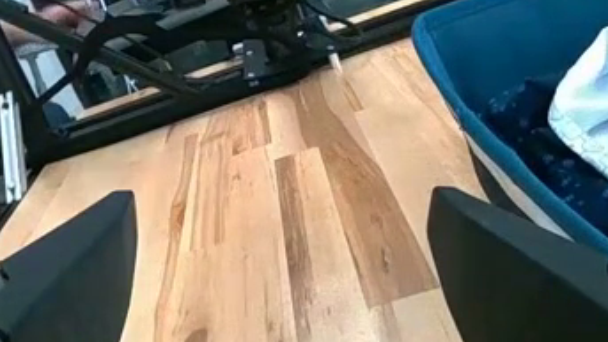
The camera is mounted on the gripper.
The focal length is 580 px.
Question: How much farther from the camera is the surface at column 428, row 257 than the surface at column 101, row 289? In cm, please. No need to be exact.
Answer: About 29 centimetres.

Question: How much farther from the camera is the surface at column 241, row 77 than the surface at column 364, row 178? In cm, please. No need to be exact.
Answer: About 27 centimetres.

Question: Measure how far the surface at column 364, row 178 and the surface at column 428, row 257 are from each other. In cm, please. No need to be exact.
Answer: My estimate is 12 centimetres.

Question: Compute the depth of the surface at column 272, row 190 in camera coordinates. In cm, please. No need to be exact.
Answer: Its depth is about 51 centimetres.

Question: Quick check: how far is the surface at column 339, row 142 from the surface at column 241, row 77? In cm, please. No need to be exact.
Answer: Approximately 25 centimetres.

